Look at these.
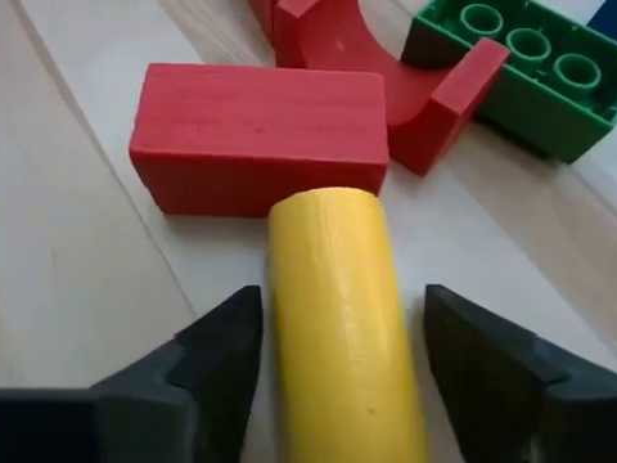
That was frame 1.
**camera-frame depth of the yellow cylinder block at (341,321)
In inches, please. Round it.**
3 inches or so.

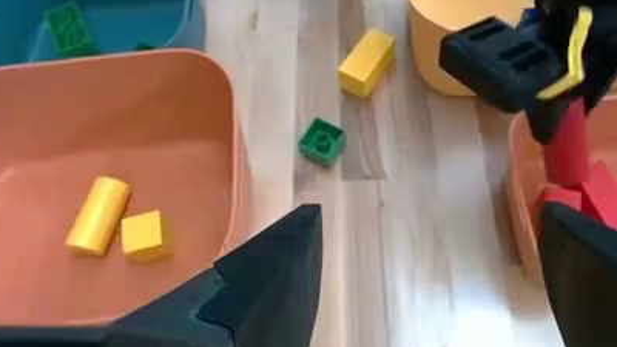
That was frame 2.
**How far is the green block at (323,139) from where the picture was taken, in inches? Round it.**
18 inches or so.

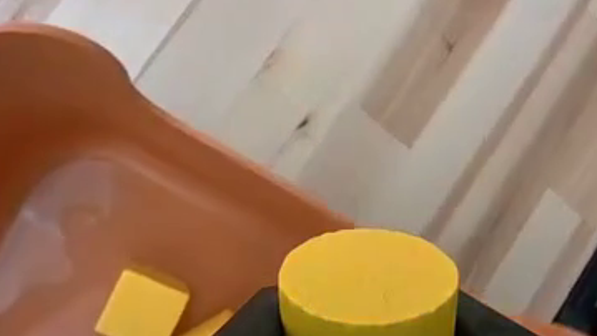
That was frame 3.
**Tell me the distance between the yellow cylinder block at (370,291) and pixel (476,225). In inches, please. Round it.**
Roughly 10 inches in a straight line.

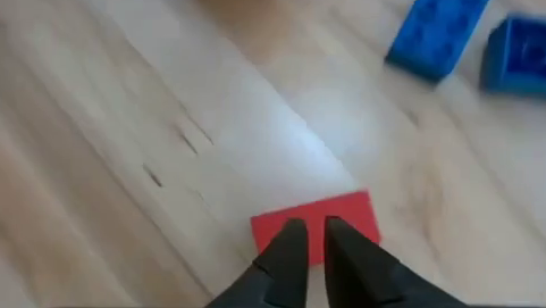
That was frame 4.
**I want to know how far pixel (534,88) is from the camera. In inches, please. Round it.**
Around 7 inches.

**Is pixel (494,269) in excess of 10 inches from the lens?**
no

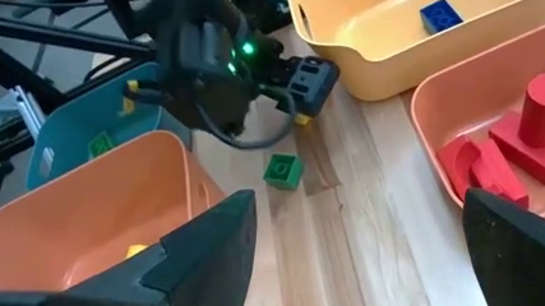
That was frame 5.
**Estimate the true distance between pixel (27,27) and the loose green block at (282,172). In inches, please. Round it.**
About 16 inches apart.

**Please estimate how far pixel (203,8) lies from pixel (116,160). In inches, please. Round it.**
Looks like 8 inches.

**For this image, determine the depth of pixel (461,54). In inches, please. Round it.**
I'd say 16 inches.

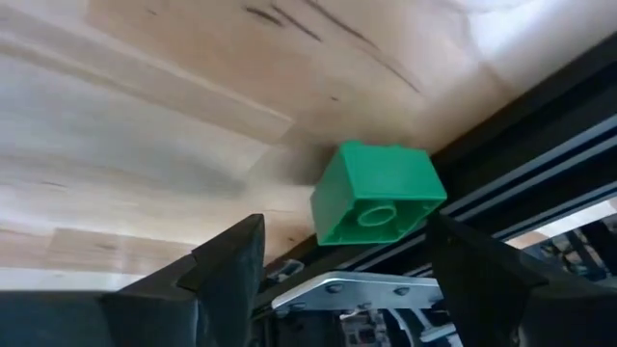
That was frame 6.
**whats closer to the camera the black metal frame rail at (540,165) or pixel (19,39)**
Pretty sure it's pixel (19,39).

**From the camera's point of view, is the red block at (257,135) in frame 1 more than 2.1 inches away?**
yes

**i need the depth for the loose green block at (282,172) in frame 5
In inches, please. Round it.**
I'd estimate 18 inches.

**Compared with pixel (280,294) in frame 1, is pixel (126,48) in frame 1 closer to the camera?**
no

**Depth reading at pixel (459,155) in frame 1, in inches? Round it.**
The camera is 5 inches from pixel (459,155) in frame 1.

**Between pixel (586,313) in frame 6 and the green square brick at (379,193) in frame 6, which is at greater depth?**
Probably the green square brick at (379,193) in frame 6.

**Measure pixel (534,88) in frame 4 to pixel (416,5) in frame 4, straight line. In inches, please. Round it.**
~3 inches

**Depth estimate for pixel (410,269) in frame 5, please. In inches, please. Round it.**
Depth: 14 inches.

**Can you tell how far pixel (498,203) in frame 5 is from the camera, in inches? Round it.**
Roughly 3 inches.

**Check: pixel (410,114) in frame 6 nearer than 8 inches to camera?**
yes

